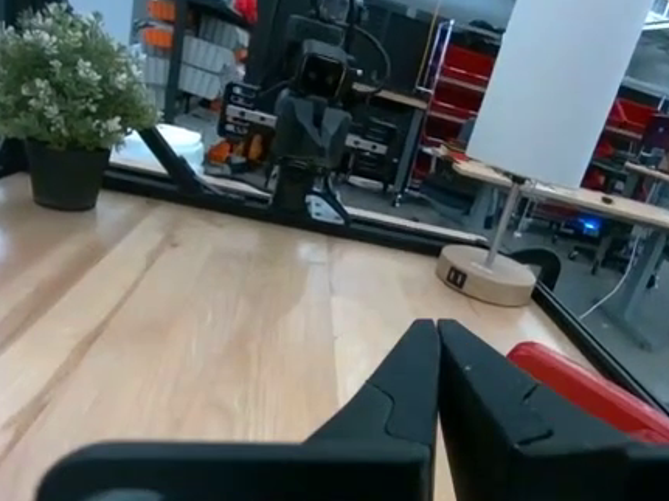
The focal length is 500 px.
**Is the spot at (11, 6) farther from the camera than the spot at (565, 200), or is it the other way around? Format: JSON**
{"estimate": "spot at (565, 200)"}

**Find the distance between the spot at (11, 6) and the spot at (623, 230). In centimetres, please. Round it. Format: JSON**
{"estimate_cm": 400}

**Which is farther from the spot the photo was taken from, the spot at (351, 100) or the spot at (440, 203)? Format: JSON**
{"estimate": "spot at (440, 203)"}

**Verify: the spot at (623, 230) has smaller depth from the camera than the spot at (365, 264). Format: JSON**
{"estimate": false}

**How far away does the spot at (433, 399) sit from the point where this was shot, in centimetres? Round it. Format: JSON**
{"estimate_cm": 7}

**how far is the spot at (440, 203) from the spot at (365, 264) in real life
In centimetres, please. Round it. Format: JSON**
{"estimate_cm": 312}

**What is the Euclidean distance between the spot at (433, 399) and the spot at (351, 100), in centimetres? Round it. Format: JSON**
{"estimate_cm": 53}

